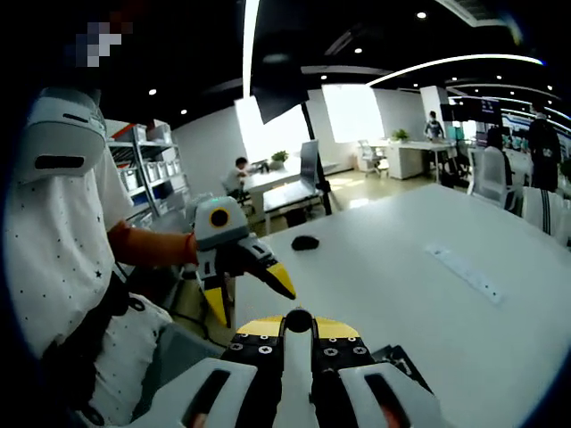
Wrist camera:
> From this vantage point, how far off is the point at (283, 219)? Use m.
2.80 meters
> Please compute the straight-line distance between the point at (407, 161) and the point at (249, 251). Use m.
4.09 meters
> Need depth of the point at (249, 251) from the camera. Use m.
0.23 meters
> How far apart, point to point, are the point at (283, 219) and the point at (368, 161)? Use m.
2.78 meters
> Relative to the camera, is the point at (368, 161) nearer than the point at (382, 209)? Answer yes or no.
no
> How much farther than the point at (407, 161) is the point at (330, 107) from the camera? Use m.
0.68 meters
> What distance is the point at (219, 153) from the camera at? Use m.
3.64 meters
